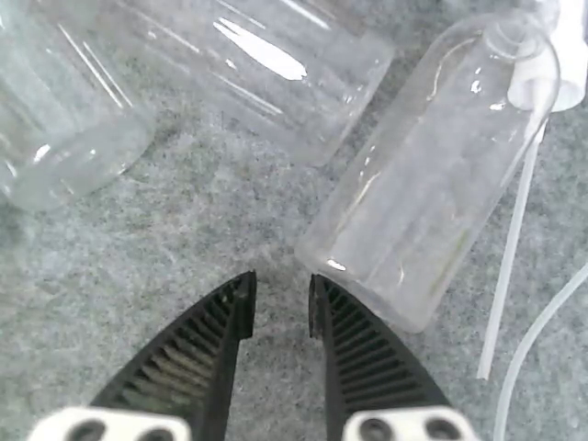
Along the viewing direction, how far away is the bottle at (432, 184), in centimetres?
14.6 cm
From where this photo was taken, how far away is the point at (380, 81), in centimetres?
14.6 cm
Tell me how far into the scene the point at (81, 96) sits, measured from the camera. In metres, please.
0.133 m
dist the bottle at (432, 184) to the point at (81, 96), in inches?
4.7 in
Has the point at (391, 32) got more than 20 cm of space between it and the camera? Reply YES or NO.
NO
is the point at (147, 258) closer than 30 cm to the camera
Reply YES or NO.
YES
